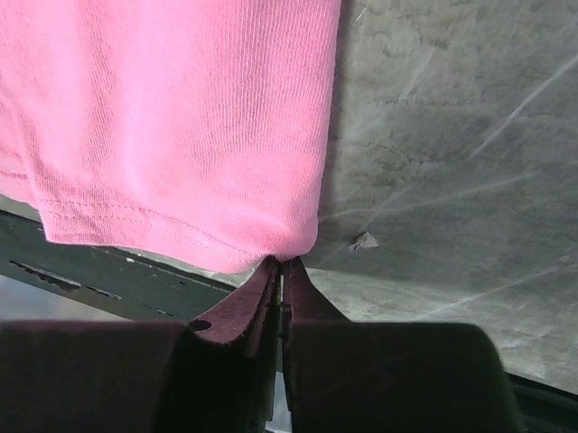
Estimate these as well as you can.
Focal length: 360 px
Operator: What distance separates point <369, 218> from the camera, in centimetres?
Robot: 11.6 centimetres
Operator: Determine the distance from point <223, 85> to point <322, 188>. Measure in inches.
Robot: 1.8 inches
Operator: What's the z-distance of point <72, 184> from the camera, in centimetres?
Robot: 13.3 centimetres
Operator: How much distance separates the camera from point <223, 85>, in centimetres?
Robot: 8.3 centimetres
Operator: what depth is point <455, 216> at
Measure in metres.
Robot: 0.104 metres
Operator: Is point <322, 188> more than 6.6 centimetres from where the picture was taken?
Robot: yes
